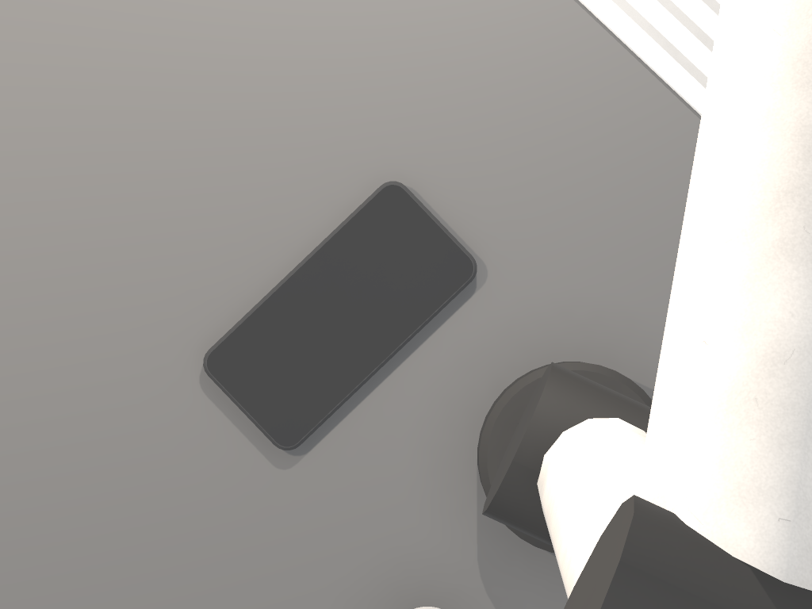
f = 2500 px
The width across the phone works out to 7 cm.
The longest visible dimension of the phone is 14 cm.
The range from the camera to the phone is 130 cm.
